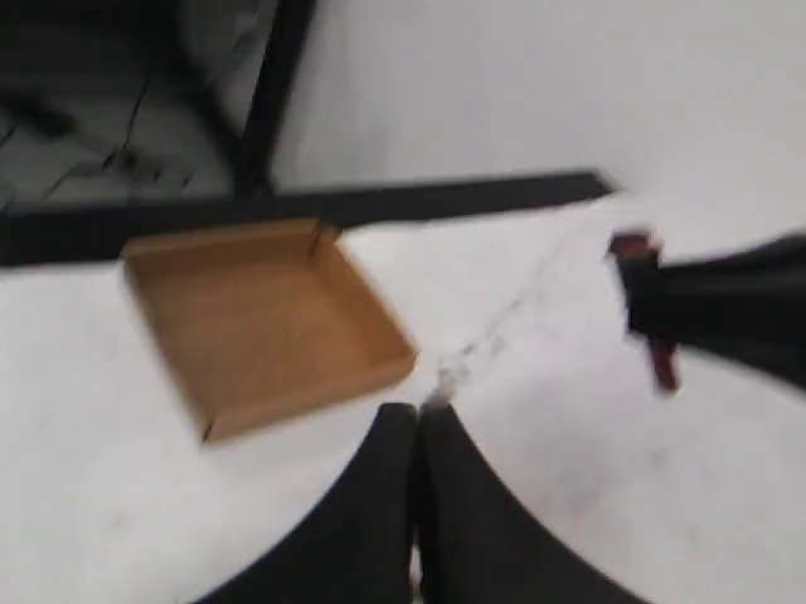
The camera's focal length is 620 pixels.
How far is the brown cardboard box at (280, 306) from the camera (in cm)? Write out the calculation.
Real span ≈ 15.7 cm
Edges: (159, 346), (362, 280)
Apparent span = √((362 − 159)² + (346 − 280)²) = 213 px
Distance = focal length × real span / apparent span = 620 × 15.7 / 213 = 45.7 cm
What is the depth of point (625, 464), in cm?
46.0
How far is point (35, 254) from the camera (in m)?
0.402
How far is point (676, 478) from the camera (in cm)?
46.9
